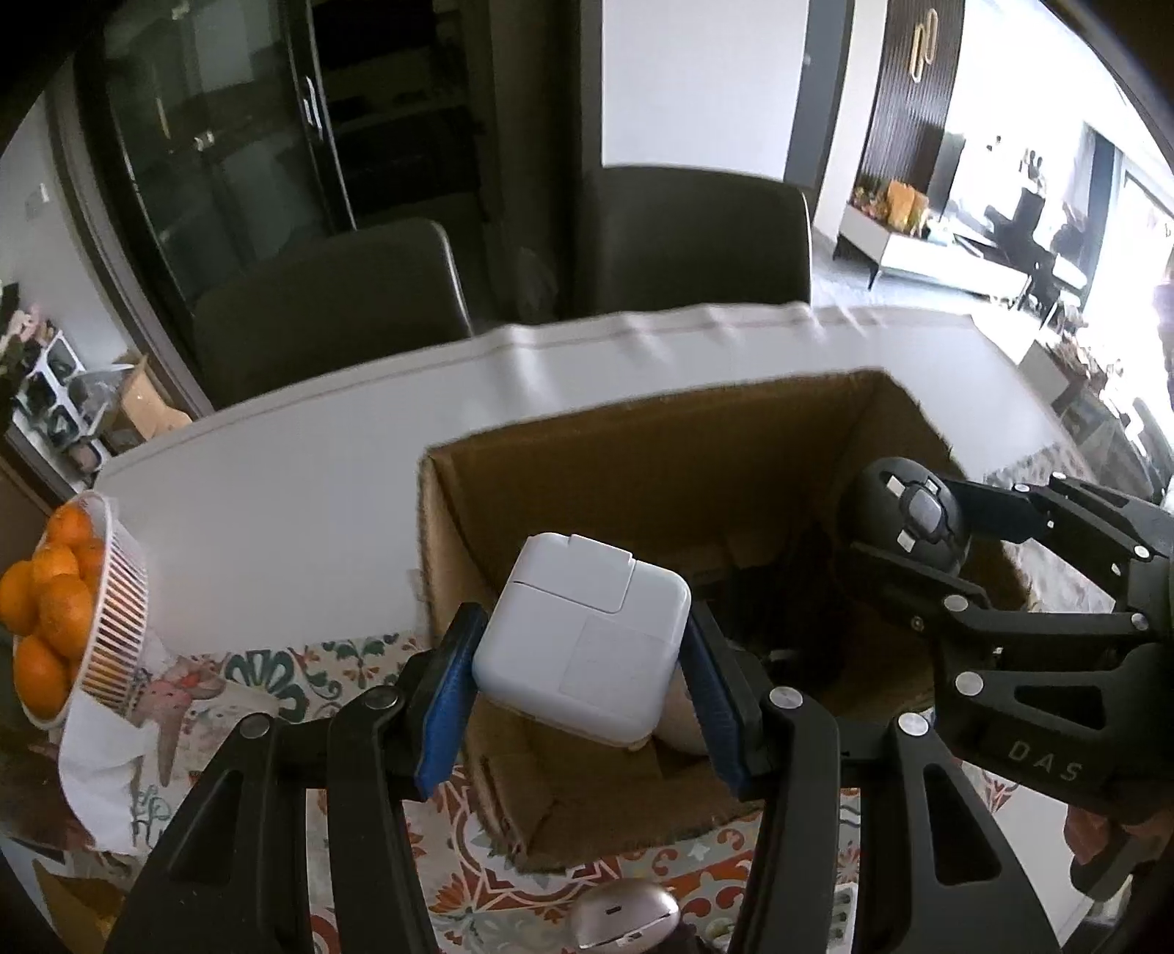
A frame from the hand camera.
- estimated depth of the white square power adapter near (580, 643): 9 cm
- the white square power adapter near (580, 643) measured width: 4 cm
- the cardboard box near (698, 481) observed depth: 23 cm
